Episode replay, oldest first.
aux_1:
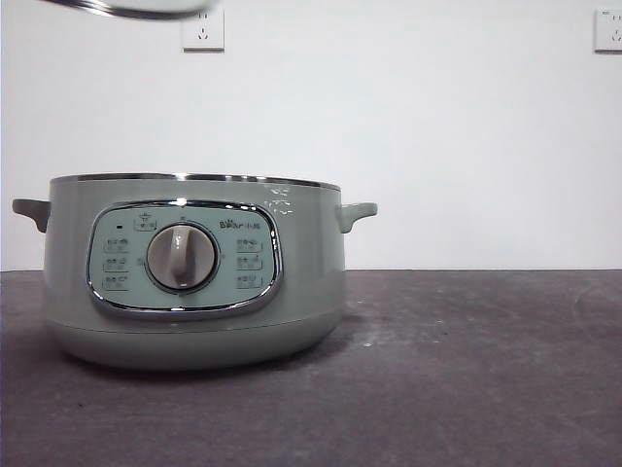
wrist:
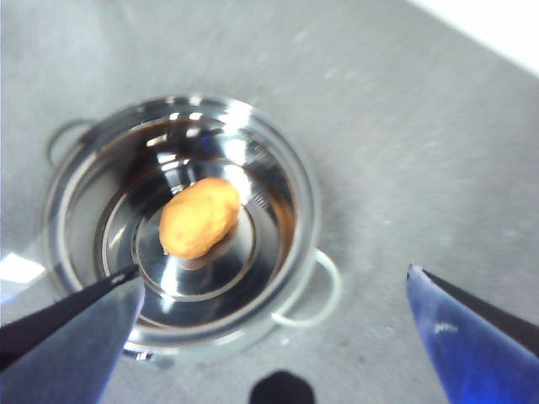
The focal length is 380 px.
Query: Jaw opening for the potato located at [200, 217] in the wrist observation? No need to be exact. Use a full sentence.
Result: For the potato located at [200, 217] in the wrist observation, the width is 63 mm.
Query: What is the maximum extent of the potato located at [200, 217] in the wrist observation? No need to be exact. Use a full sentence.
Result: The physical length of the potato located at [200, 217] in the wrist observation comes to roughly 92 mm.
